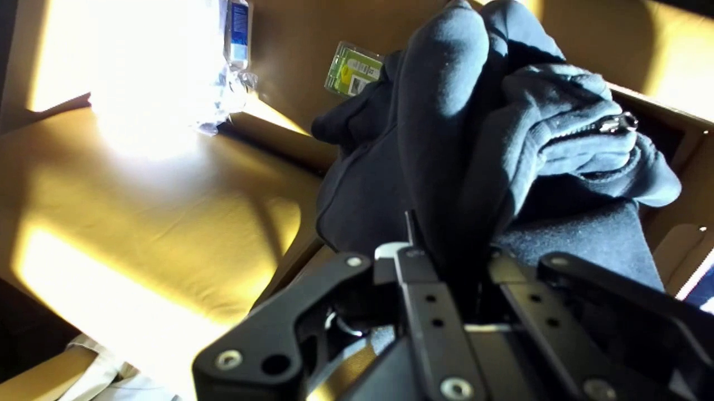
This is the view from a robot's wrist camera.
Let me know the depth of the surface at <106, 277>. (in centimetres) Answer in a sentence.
The surface at <106, 277> appears at a camera distance of 55.1 cm.
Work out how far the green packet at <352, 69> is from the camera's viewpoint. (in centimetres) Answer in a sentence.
The estimated depth of the green packet at <352, 69> from the camera is 79.3 cm.
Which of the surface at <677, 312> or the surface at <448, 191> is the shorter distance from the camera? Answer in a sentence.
Measured from the camera, the closer of the surface at <677, 312> and the surface at <448, 191> is the surface at <677, 312>.
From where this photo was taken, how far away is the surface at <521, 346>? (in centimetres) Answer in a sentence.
The range from the camera to the surface at <521, 346> is 9.2 cm.
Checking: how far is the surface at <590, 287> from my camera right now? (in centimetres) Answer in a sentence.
Along the camera's viewing axis, the surface at <590, 287> is 11.2 cm out.
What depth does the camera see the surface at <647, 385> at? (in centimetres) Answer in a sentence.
As far as I can tell, the surface at <647, 385> is 7.9 cm from the camera.
